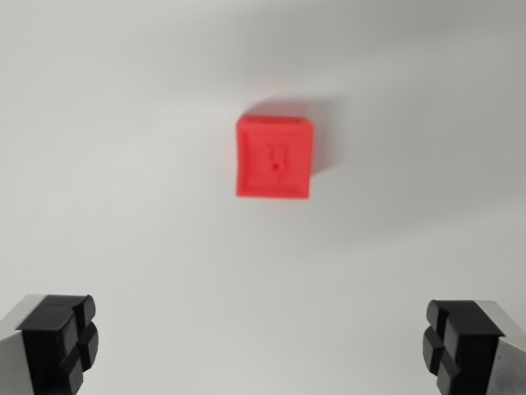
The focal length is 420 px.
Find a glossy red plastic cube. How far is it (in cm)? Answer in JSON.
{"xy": [274, 144], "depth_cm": 29.3}
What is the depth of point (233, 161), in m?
0.346
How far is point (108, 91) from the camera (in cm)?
33.2
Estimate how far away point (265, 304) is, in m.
0.384
